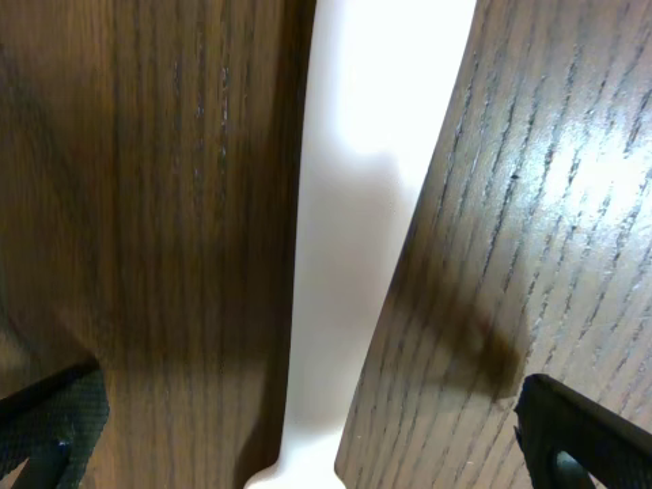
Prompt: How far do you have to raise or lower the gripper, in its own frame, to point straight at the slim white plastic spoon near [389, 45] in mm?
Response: Up: 71 mm.

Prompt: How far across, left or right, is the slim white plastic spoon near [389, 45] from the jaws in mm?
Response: Right: 13 mm.

